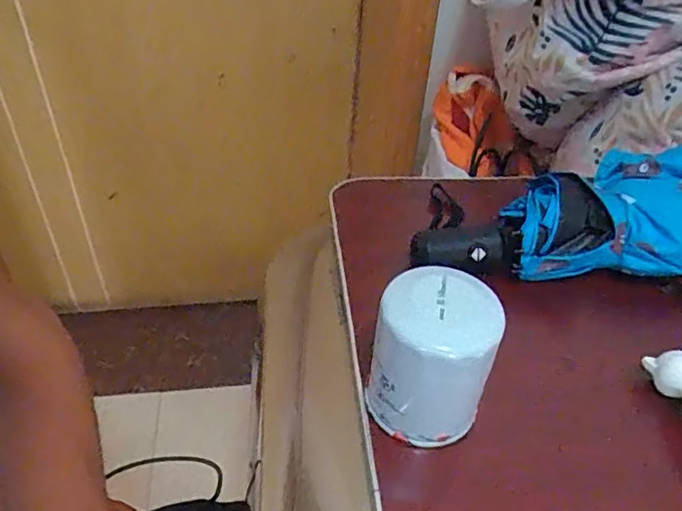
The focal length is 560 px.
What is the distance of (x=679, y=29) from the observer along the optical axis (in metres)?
0.52

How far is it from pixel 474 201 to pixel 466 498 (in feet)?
0.90

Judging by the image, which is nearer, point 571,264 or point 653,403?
point 653,403

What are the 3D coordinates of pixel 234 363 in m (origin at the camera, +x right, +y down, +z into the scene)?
(-0.270, 0.274, 1.427)

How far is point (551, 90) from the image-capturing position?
0.61 meters

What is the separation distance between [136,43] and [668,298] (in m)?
0.98

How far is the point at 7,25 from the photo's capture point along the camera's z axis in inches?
38.85

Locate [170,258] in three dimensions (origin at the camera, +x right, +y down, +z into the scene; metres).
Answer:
(-0.416, 0.007, 1.371)

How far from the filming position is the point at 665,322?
1.327 ft

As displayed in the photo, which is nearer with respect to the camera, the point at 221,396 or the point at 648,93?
the point at 648,93

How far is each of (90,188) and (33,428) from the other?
0.94 m

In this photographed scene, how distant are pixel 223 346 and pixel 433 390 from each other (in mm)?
1228

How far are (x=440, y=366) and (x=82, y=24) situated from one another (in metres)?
1.01

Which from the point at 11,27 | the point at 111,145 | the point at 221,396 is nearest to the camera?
the point at 11,27

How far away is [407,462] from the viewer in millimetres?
318

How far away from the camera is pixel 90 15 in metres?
1.00

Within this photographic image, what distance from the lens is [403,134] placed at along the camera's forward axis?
3.252 feet

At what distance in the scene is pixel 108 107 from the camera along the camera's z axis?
3.707ft

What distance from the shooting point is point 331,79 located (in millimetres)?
1206

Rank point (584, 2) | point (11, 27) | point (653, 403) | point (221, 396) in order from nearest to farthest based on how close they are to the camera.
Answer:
point (653, 403), point (584, 2), point (11, 27), point (221, 396)

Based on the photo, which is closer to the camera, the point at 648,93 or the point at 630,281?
the point at 630,281

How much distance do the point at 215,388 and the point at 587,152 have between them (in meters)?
1.01

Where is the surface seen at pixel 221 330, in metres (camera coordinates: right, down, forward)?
(-0.313, 0.196, 1.480)
